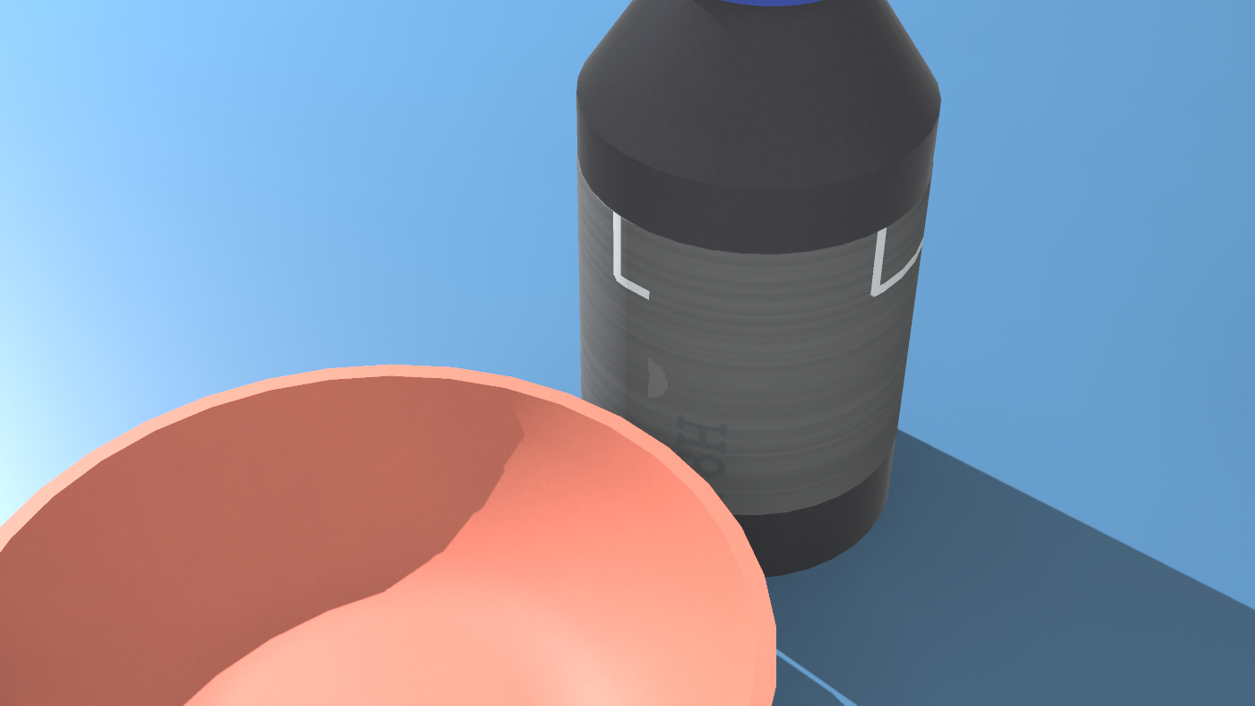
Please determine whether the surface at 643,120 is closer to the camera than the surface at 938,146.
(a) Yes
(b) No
a
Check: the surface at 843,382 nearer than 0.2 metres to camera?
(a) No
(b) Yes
a
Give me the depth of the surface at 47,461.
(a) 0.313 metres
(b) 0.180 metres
a
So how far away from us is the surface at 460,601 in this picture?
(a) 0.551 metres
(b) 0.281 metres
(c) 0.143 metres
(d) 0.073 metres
b
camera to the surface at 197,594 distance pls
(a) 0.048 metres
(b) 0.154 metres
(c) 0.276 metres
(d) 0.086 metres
c
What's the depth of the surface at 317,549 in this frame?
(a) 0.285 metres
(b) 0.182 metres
a
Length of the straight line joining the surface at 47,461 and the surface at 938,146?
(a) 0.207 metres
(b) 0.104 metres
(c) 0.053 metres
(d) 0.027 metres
a
